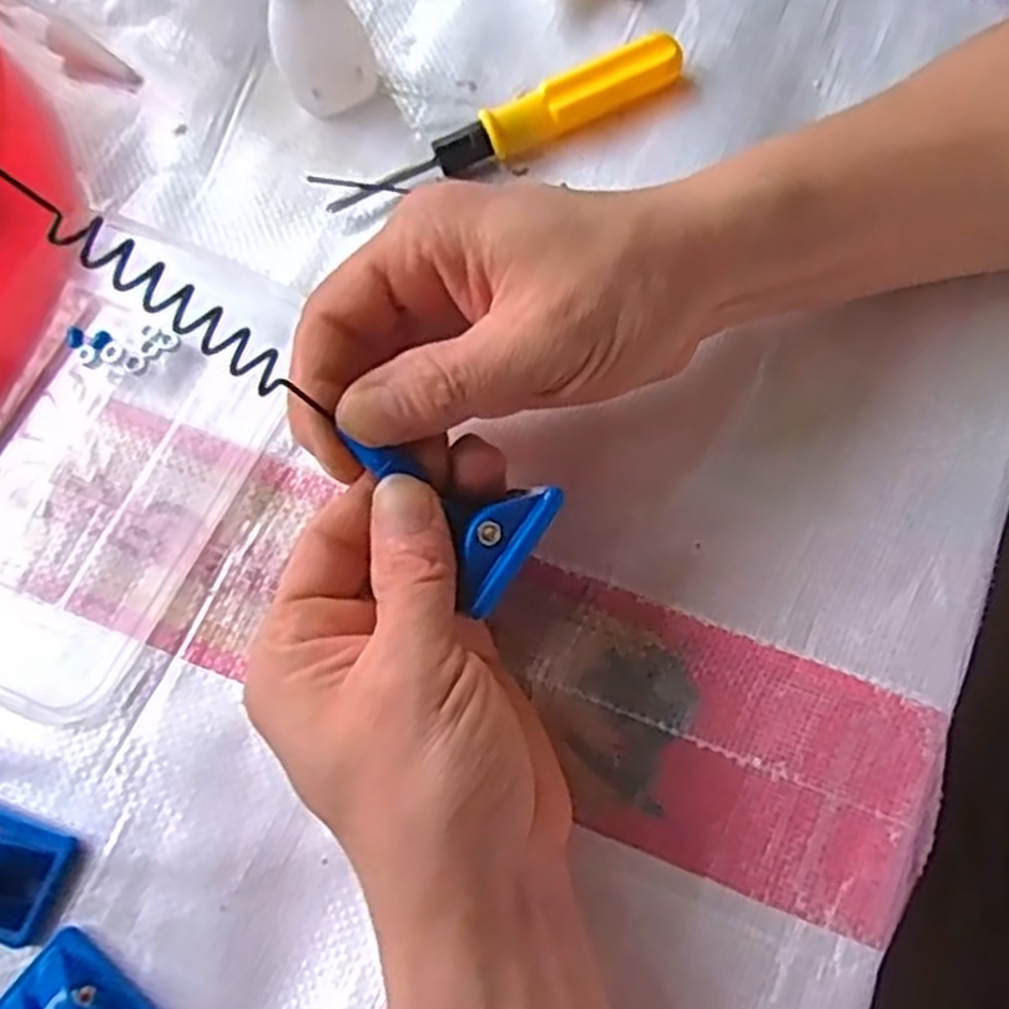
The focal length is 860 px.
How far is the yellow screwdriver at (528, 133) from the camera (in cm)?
32.7
